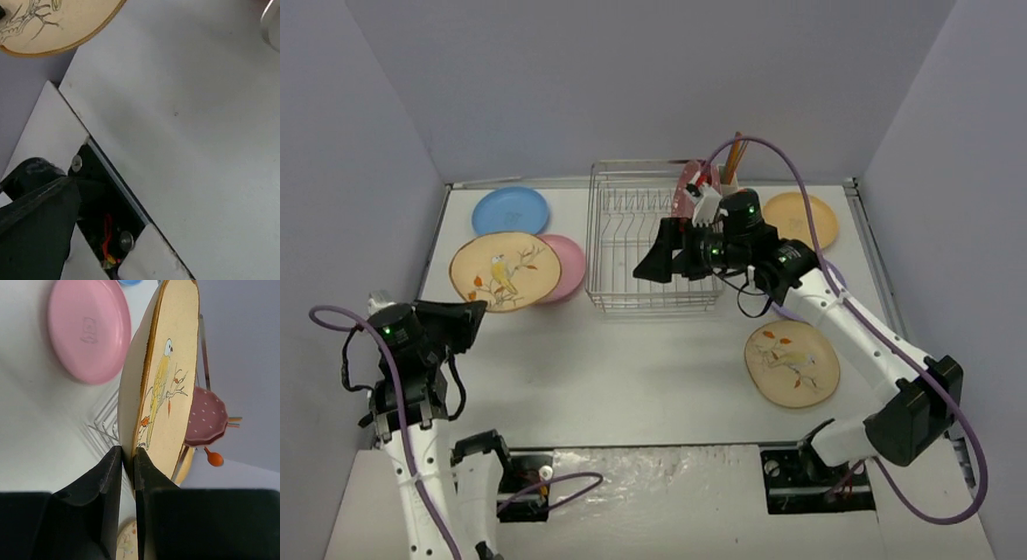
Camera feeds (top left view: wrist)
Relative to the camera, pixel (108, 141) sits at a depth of 0.630 m.
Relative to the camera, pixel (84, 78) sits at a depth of 0.699 m.
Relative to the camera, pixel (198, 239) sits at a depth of 0.480 m.
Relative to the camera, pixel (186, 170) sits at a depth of 0.506 m.
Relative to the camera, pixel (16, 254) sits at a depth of 0.105 m.
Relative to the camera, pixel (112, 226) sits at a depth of 0.593 m.
